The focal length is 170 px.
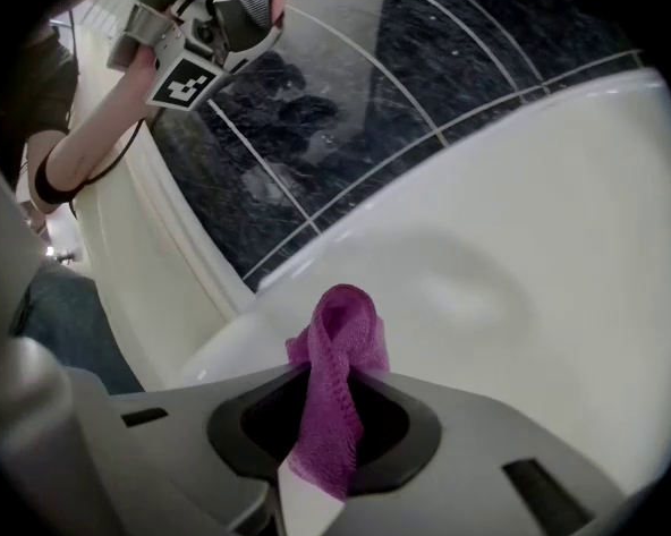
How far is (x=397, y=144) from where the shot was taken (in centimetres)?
19.9

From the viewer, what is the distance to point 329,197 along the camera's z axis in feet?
0.776

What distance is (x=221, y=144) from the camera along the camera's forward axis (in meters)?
0.206

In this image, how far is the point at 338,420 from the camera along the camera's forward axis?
0.216 ft

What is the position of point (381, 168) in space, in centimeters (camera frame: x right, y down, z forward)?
(6.4, -13.9, 21.6)

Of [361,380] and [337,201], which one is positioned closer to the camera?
[361,380]

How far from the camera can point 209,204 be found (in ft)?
0.797

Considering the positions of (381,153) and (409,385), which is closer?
(409,385)

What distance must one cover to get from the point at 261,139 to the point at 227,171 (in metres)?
0.073

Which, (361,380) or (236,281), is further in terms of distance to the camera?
(236,281)

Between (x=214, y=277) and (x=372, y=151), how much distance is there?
0.291 metres

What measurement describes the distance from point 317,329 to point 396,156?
0.239m

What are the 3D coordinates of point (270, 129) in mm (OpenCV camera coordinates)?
(-92, -200, 200)

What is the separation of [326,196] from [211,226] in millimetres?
207

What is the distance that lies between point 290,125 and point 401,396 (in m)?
0.304

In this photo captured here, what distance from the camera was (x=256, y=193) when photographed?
0.777 feet

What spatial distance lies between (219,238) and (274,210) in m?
0.118

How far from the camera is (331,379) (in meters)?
0.079

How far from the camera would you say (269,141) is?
0.207 meters

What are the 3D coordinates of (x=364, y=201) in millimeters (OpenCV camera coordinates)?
(42, -97, 237)

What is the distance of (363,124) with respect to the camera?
0.633 ft
